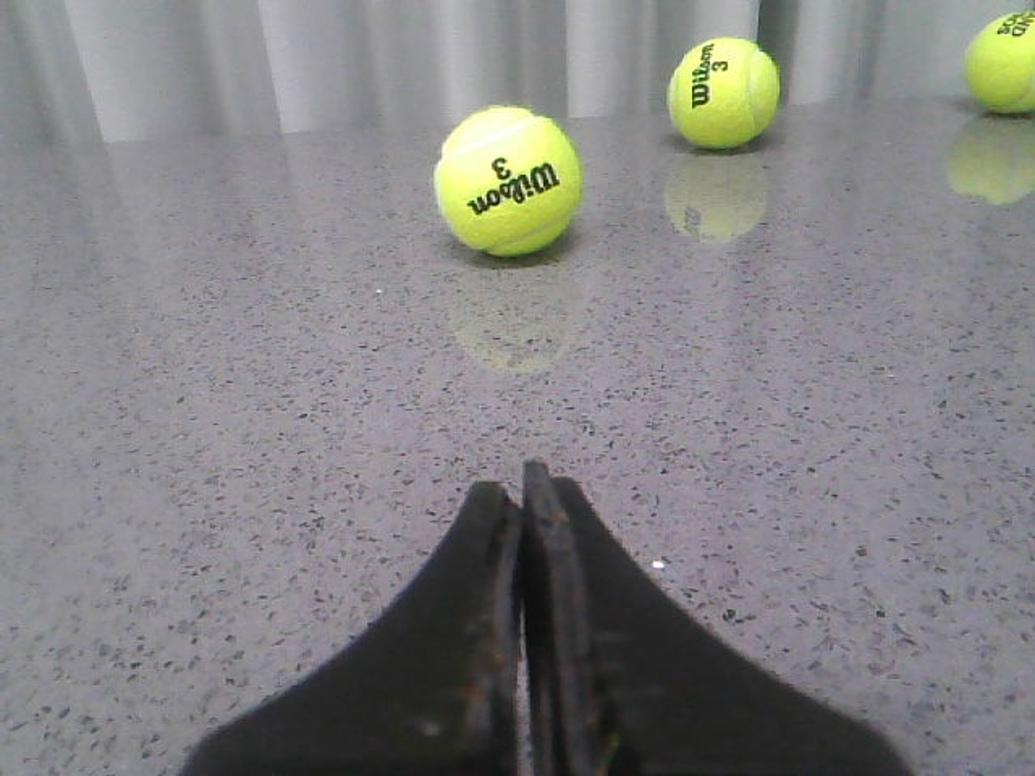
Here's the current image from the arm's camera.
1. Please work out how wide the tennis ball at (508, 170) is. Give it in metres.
approx. 0.067 m
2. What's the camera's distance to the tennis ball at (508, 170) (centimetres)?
approx. 34.2 cm
